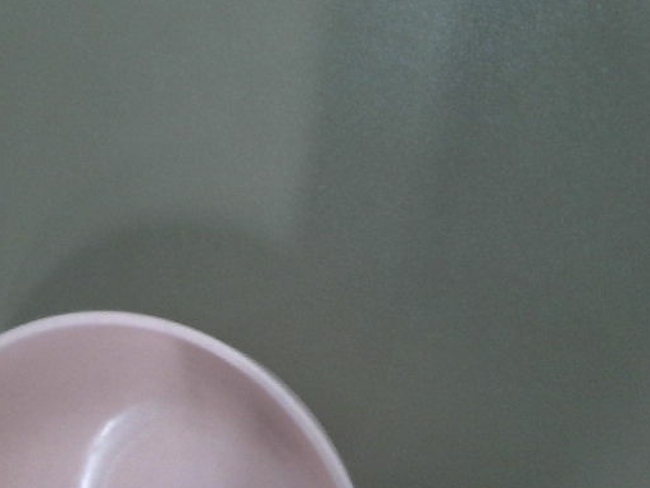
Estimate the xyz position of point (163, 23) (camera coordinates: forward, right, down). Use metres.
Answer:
(0.202, -0.055, -0.075)

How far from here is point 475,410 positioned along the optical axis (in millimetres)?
188

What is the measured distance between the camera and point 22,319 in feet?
0.666

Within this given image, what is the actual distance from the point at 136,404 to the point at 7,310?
0.196 ft

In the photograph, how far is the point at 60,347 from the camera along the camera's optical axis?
168 millimetres

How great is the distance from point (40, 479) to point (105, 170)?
0.102 metres

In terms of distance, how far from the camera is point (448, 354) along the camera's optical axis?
190 mm

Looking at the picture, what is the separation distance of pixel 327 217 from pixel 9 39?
128 millimetres

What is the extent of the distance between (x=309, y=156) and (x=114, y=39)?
0.259 ft

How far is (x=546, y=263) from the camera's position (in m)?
0.188

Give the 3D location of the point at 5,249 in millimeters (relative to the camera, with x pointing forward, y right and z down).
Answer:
(204, -111, 2)

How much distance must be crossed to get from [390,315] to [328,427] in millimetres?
42

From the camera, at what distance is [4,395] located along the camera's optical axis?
168mm

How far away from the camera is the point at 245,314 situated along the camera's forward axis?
19.6 centimetres

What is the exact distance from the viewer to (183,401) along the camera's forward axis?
0.614 feet

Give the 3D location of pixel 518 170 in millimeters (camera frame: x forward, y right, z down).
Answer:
(190, 61, -23)

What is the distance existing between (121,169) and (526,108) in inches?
5.31

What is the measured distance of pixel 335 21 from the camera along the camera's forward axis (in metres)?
0.196
